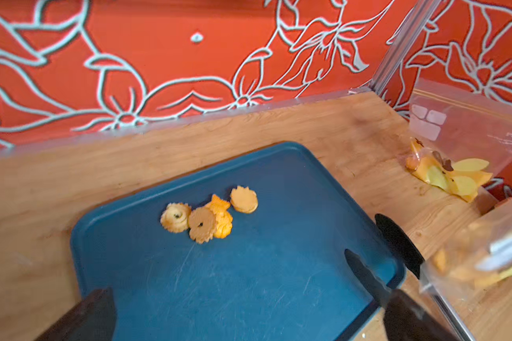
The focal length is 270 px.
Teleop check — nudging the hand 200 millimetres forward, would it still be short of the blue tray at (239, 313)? No.
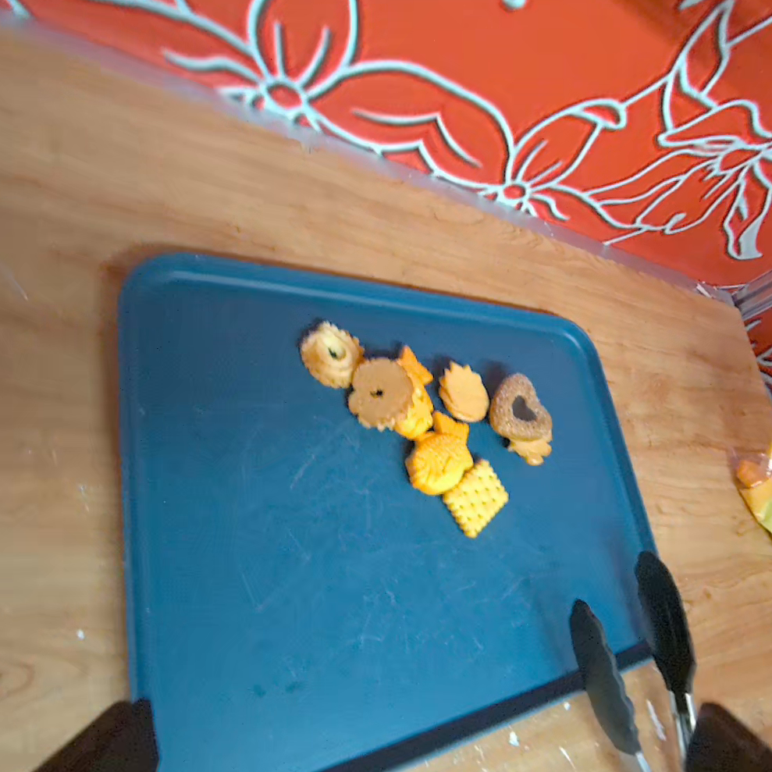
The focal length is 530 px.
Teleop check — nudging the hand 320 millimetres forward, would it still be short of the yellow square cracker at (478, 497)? No.
